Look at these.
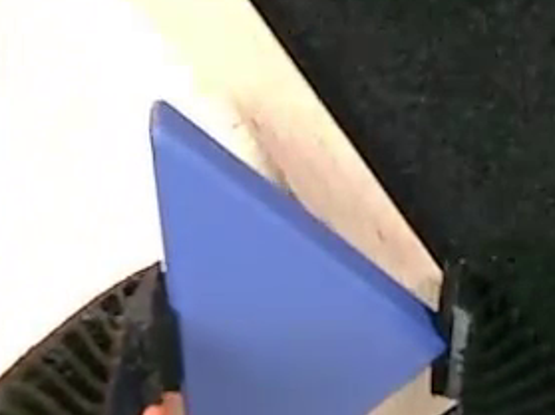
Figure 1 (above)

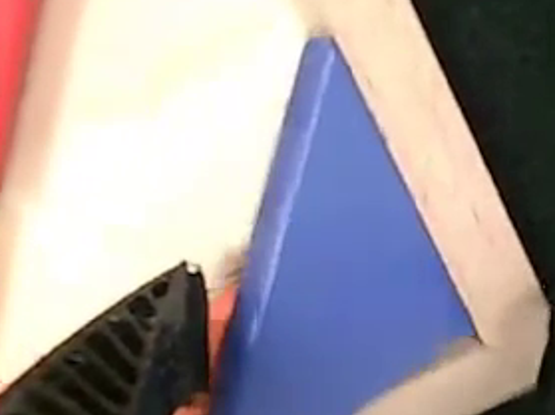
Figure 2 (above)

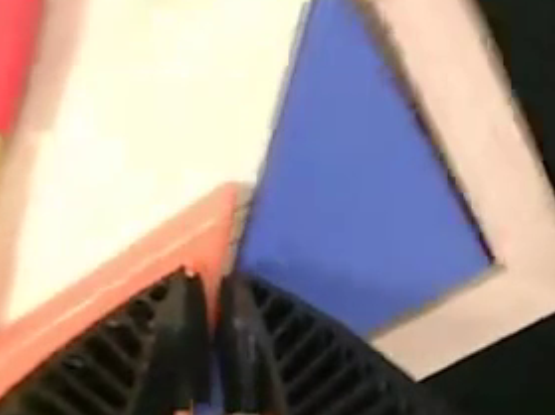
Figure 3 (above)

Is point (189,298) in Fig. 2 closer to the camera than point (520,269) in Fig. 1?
yes

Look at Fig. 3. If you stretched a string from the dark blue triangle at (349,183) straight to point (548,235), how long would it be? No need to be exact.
31 millimeters

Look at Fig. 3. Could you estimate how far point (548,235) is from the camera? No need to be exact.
135 millimeters

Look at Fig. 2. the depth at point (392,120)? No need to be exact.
121 millimeters

